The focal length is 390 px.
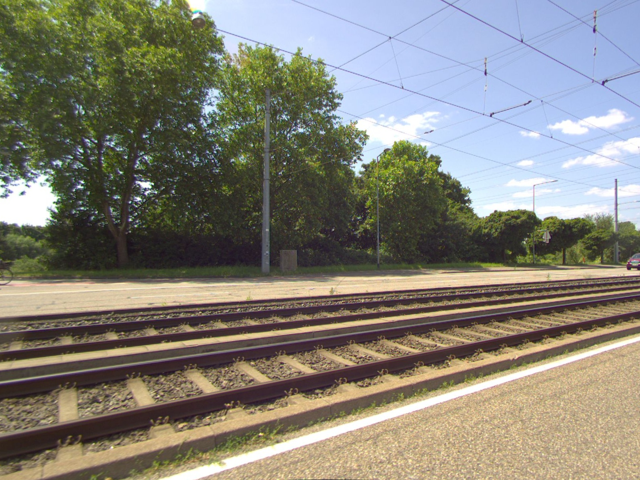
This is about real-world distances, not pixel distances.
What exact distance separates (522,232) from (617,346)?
40621 mm

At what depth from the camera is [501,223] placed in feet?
128

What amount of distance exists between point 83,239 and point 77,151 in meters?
6.47

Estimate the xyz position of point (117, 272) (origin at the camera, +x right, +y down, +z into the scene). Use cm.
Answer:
(-1239, 192, 2442)

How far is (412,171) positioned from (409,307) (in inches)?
901

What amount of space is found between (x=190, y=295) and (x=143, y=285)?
564 centimetres

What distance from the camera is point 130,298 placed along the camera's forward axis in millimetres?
11725

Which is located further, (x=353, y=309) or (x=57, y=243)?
(x=57, y=243)

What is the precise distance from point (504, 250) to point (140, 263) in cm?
3940

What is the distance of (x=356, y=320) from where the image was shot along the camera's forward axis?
859 centimetres

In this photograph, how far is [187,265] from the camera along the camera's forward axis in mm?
30127

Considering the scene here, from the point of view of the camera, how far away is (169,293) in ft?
43.2

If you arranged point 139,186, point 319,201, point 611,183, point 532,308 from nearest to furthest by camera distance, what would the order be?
1. point 532,308
2. point 319,201
3. point 139,186
4. point 611,183

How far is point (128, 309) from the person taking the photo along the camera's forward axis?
31.1 feet

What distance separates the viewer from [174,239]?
104 feet

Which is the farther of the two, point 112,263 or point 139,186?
point 139,186

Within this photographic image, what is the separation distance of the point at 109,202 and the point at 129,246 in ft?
11.1

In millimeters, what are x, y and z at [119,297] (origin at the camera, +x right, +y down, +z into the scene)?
(-6077, 1665, 12076)

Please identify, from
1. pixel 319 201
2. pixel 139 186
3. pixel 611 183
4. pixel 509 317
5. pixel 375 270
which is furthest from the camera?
pixel 611 183

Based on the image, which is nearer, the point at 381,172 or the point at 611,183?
the point at 381,172

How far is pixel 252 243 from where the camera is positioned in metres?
31.7

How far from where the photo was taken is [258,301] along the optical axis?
10031 mm

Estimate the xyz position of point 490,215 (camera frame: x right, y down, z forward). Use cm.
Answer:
(1762, -248, 4031)
